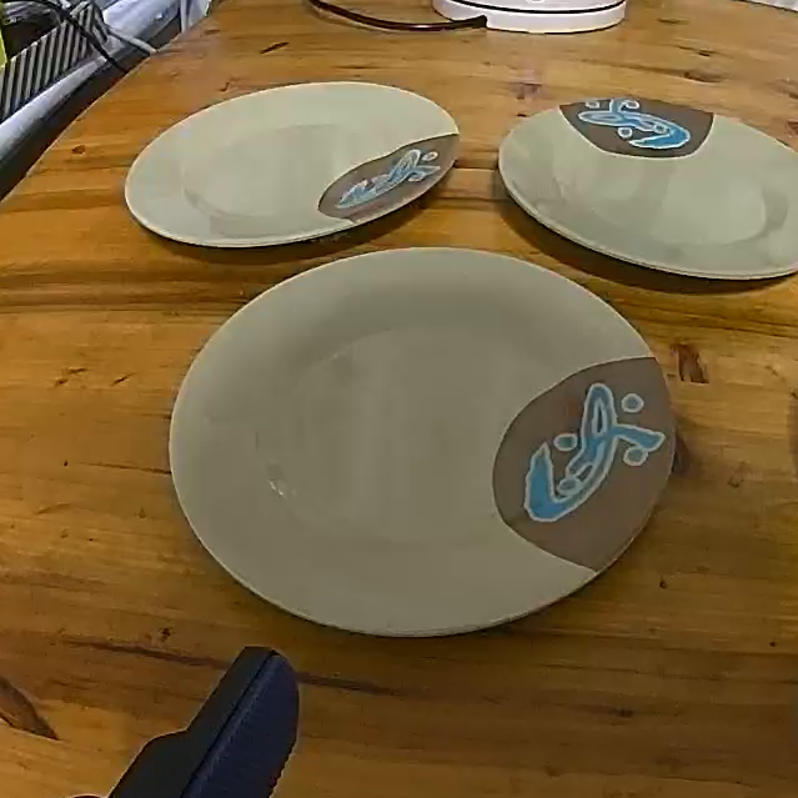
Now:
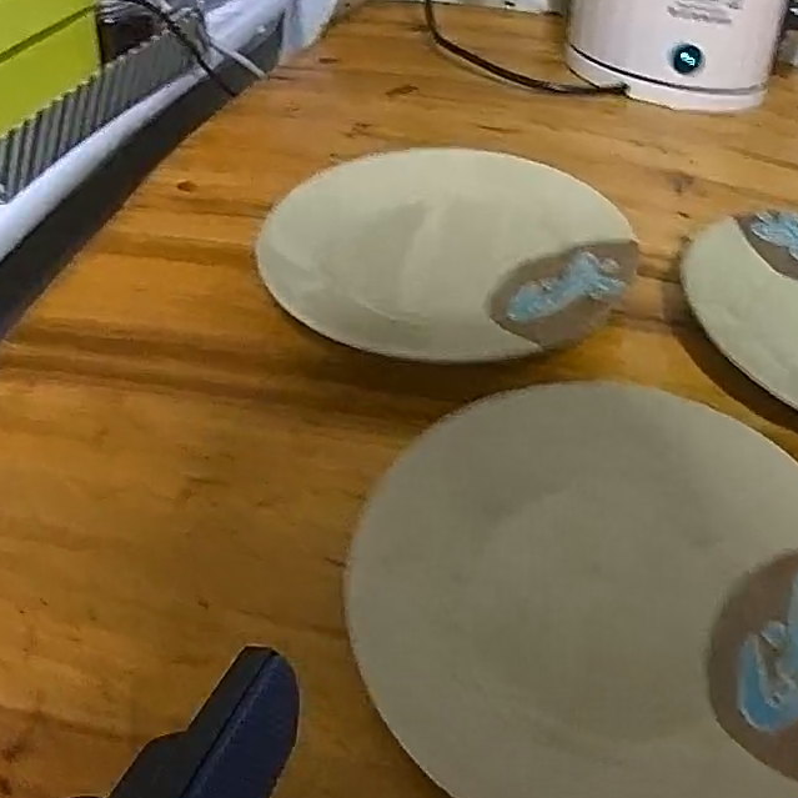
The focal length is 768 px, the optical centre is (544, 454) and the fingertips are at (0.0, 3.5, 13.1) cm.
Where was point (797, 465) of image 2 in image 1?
[599, 300]
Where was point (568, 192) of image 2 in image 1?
[404, 104]
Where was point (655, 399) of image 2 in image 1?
[460, 256]
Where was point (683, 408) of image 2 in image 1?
[487, 261]
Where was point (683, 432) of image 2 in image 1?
[483, 280]
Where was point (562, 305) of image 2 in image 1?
[383, 192]
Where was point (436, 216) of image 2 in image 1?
[282, 138]
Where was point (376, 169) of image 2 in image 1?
[233, 107]
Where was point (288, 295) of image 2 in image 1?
[150, 216]
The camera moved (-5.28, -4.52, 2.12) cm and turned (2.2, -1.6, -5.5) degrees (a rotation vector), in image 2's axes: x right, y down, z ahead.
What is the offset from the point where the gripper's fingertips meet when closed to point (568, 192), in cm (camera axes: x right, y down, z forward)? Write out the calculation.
Match in image 1: (404, 104)
Lens distortion: too large to triangulate
Estimated depth ≈ 32.6 cm
Right of the camera ≈ 1.1 cm
Down from the camera ≈ -11.6 cm
From the fingertips = (right, down, depth) − fingertips = (1.1, -11.6, 32.6) − (0.0, 3.5, 13.1) = (1.1, -15.1, 19.5) cm
If I closed now, would that point be between the fingertips? no
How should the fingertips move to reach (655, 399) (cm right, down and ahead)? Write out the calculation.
Match in image 1: (460, 256)
Lens distortion: small
Corrected for the turn = (460, 256) rotated by (-2.2, 1.6, 5.5) degrees = (500, 282)
Disparity in x = 500 − 655 = -155 px
Pixels from centre = 500 − 544 = -44 px
Depth = (focal length × move right − pixels from centre × move ahead) ÷ disparity = (768 × (-5.28) − (-44) × 2.12) ÷ (-155) = (-4055.04 − (-93.28)) ÷ (-155) = -3961.76 ÷ (-155) = 25.6 cm
Right of the camera = (x − centre x) × depth ÷ focal length = (655 − 544) × 25.6 ÷ 768 = 3.7 cm
Down from the camera = (y − centre y) × depth ÷ focal length = (399 − 454) × 25.6 ÷ 768 = -1.8 cm
From the fingertips = (right, down, depth) − fingertips = (3.7, -1.8, 25.6) − (0.0, 3.5, 13.1) = (3.7, -5.3, 12.5) cm
If I closed now, would that point be between the fingertips? no
